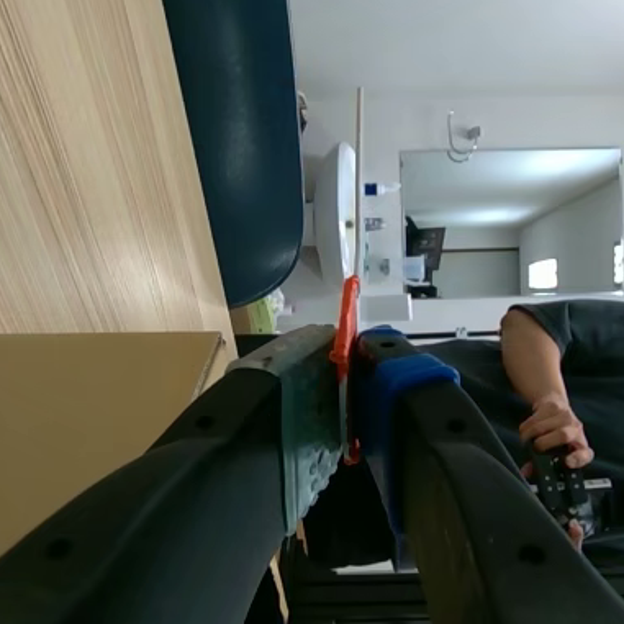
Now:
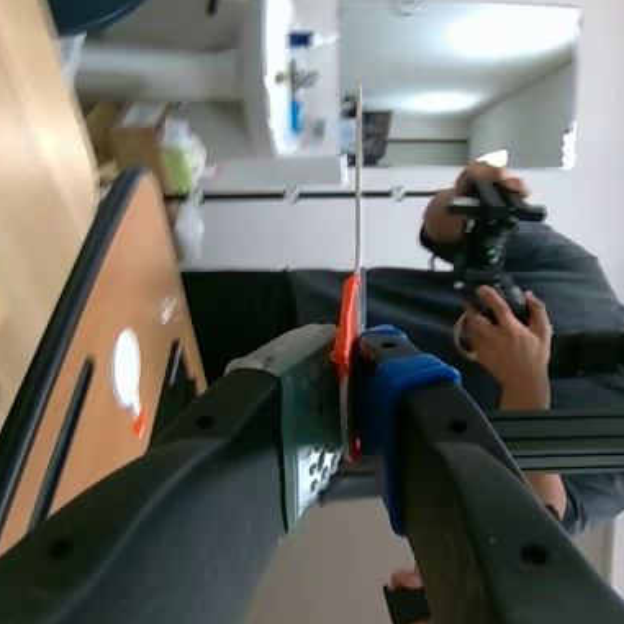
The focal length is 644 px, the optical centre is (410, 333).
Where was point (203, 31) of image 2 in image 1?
hidden
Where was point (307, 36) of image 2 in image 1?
[372, 187]
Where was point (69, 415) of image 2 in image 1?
hidden
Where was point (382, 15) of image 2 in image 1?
[440, 163]
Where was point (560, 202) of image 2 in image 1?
hidden
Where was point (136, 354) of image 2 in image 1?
hidden
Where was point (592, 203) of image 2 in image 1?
out of view
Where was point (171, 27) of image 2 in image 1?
hidden
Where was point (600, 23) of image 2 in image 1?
out of view
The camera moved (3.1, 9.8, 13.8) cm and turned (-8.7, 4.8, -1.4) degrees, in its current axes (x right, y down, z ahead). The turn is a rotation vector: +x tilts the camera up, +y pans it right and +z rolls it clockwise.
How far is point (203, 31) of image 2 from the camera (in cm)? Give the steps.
Same point in image 1: hidden, so can't triangulate
Estimated depth: about 223.6 cm
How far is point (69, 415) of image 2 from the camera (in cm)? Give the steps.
Same point in image 1: hidden, so can't triangulate
Estimated depth: about 47.0 cm
